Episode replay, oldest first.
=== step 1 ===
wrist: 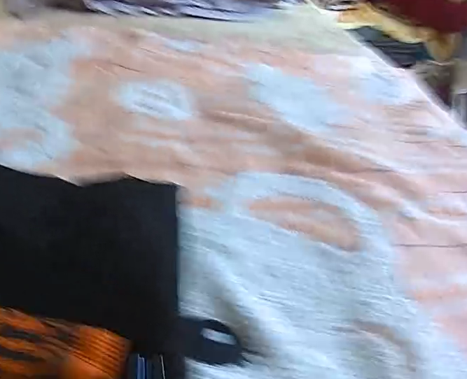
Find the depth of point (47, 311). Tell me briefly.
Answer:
About 135 mm.
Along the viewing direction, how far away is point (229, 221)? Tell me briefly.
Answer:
I'd estimate 228 mm.
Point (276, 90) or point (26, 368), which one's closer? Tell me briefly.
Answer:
Point (26, 368) is nearer the lens.
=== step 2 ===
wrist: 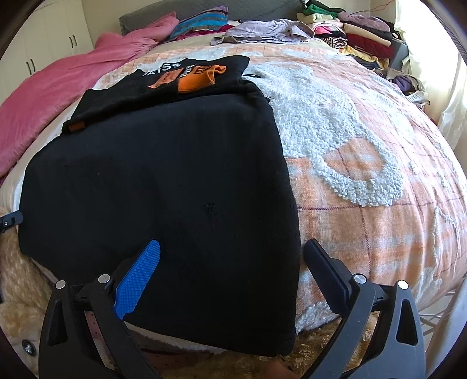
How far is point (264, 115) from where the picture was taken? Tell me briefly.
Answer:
Somewhere near 144 mm.
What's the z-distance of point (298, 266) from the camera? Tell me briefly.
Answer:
89 mm or so.
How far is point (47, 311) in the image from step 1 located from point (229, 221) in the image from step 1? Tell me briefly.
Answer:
It comes to 114 mm.
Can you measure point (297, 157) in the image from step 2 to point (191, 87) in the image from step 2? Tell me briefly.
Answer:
It's about 163 mm.
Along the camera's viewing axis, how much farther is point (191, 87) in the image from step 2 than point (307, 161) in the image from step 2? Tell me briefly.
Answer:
It's 70 mm farther away.
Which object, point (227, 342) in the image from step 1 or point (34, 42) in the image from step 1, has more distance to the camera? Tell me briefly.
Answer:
That would be point (34, 42) in the image from step 1.
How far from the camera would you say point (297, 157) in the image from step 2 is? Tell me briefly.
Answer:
Depth: 134 mm.
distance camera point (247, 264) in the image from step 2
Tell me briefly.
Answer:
Roughly 94 mm from the viewpoint.
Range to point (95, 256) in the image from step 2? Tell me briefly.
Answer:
Roughly 101 mm.
